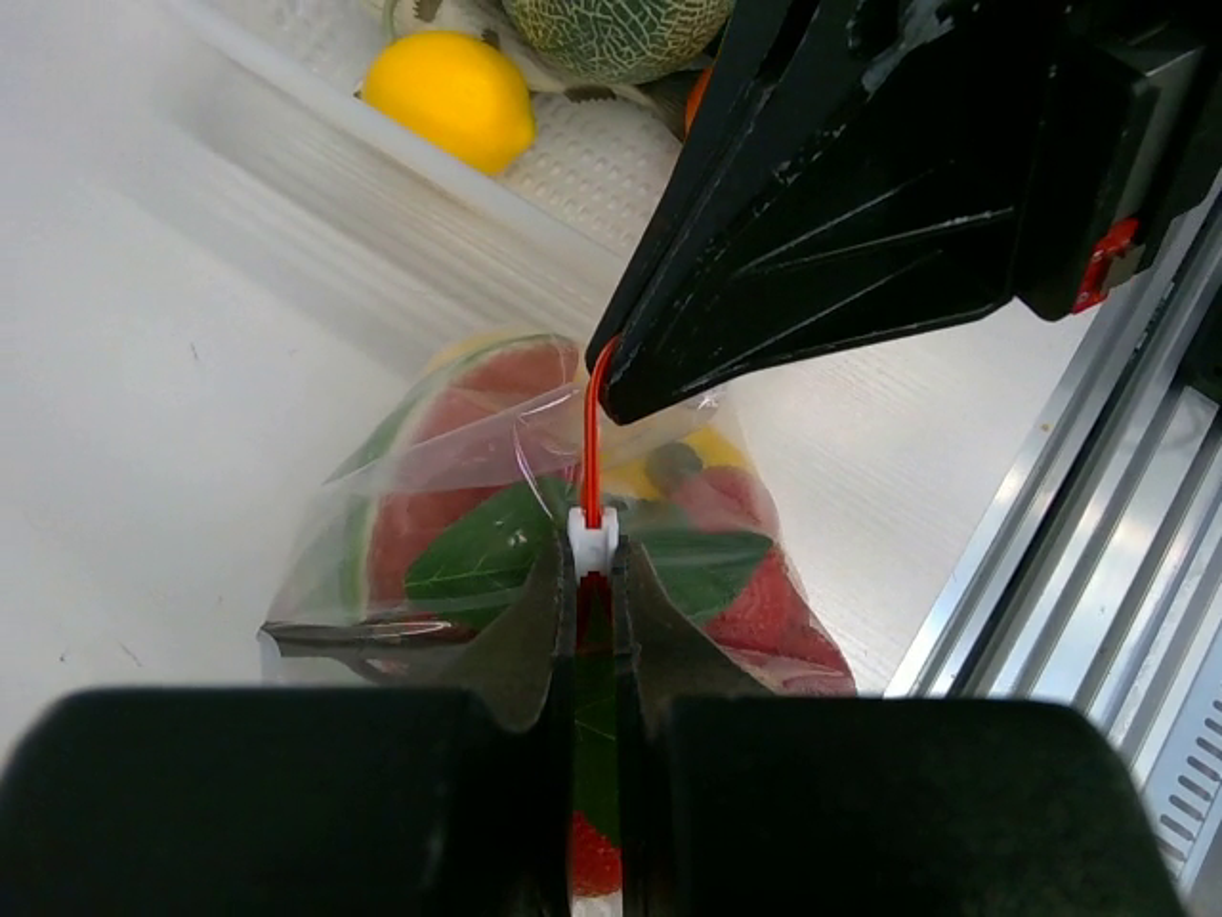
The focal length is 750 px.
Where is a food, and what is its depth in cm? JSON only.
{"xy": [600, 39], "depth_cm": 33.5}
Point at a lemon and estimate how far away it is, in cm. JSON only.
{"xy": [443, 85], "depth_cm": 35.3}
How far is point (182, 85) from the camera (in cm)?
42.1
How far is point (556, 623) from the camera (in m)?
0.103
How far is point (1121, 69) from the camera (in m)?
0.098
